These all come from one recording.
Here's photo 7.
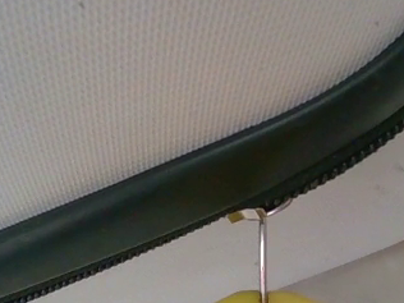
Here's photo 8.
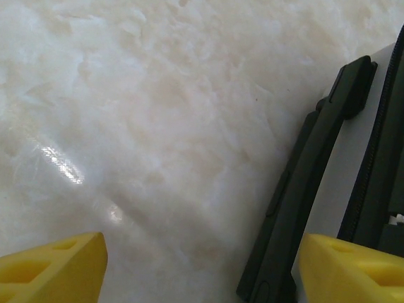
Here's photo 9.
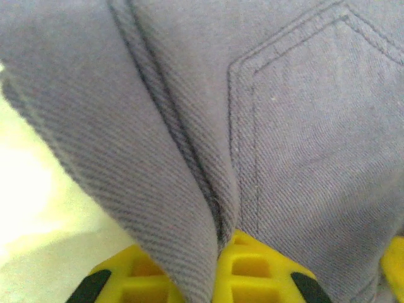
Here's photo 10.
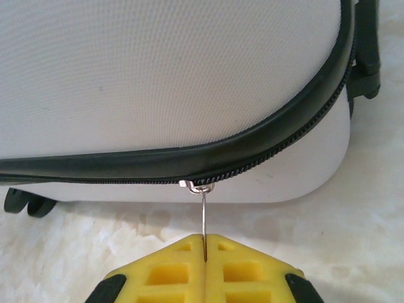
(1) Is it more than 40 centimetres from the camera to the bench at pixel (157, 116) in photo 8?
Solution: No
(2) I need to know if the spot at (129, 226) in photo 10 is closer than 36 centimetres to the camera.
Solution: Yes
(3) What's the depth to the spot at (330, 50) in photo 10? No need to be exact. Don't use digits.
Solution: Eight centimetres
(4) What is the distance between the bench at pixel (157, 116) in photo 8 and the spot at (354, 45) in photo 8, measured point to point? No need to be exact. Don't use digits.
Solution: Twenty-four centimetres
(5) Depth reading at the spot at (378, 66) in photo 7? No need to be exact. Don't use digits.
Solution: Eight centimetres
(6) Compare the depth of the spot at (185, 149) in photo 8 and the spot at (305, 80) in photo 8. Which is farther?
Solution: The spot at (305, 80) in photo 8
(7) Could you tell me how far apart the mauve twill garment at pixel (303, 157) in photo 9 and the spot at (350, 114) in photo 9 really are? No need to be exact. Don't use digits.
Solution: Three centimetres
